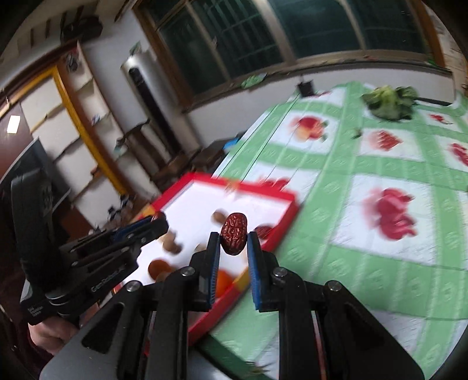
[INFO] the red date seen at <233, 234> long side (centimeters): 3.1
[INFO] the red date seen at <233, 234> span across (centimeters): 1.8
